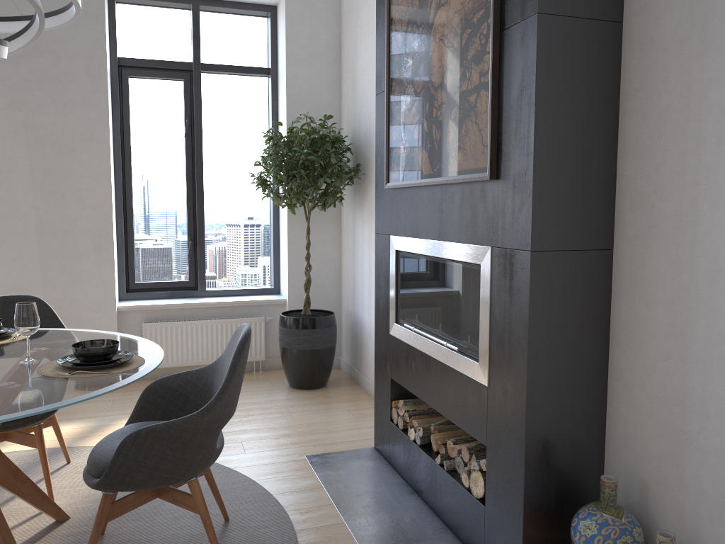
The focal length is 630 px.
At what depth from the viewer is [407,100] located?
2890 millimetres

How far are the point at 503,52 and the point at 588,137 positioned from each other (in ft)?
1.33

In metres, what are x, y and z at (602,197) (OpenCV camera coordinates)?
(0.79, -0.24, 2.07)

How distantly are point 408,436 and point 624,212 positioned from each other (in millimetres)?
1554

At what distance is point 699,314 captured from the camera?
178cm

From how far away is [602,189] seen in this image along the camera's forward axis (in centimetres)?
207

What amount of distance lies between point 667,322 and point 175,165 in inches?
166

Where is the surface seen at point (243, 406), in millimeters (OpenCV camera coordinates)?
(-808, 914, 4254)

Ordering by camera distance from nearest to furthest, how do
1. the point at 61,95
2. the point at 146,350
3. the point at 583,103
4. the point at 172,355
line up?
the point at 583,103, the point at 146,350, the point at 61,95, the point at 172,355

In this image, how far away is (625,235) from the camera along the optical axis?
6.72ft

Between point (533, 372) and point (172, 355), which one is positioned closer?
point (533, 372)

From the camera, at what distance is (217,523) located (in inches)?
105

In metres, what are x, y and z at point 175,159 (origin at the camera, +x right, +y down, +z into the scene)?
(-1.53, -0.93, 5.16)

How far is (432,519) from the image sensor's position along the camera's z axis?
8.91 feet

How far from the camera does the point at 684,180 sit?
1.81m

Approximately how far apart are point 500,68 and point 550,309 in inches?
33.0

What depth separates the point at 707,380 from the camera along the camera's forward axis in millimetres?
1756

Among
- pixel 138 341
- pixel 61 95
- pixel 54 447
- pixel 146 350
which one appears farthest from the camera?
pixel 61 95

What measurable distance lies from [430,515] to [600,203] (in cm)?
154

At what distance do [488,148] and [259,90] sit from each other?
3.58 m

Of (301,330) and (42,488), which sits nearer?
(42,488)

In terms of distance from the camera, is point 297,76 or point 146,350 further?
point 297,76

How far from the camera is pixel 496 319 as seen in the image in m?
2.22
